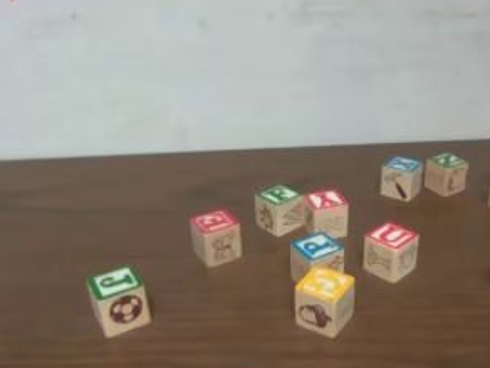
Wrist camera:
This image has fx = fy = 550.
A puck slides from the snail block at column 323, row 289 horizontally toward the right border of the image. Will it go over the image's central vertical line? Answer in JSON.
=> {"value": "no"}
Suppose someone pokes the snail block at column 323, row 289 so it slides right in the picture; does it go toward the centre or away from the centre of the frame? Answer in JSON.
=> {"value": "away from the centre"}
